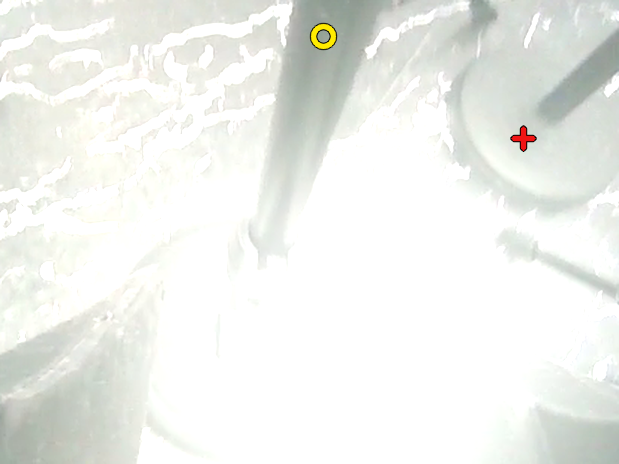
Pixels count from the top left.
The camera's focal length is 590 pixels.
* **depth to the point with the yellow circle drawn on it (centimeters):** 7.7
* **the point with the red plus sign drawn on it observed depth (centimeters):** 34.2
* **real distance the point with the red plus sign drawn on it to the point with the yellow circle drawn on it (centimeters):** 29.3
